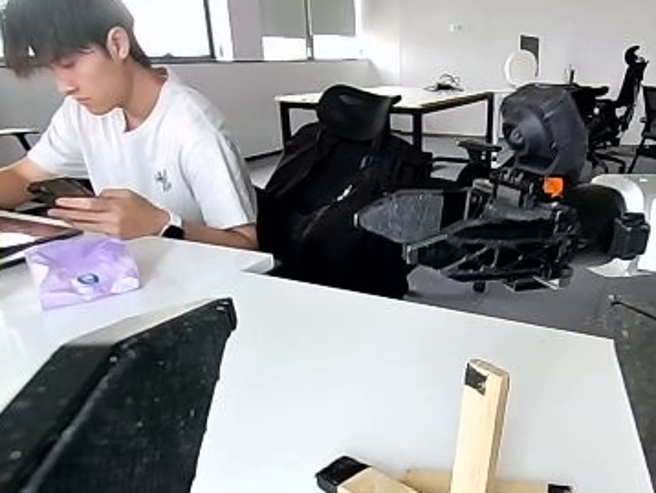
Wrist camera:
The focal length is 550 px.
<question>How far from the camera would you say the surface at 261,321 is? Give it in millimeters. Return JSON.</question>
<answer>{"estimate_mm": 694}</answer>
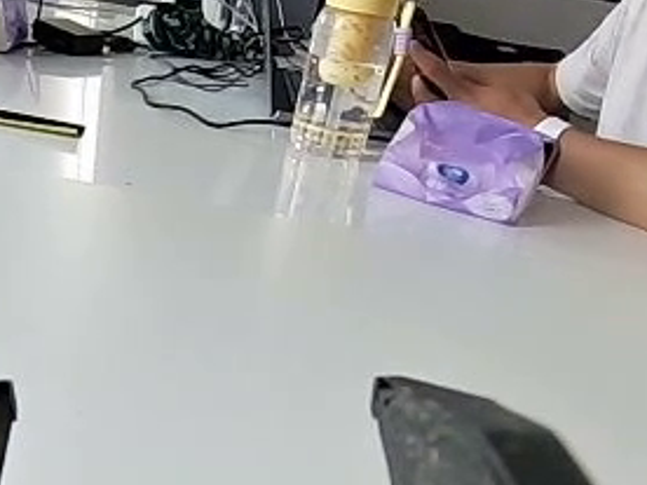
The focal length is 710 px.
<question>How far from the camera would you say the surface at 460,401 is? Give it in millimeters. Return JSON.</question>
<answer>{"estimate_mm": 86}</answer>
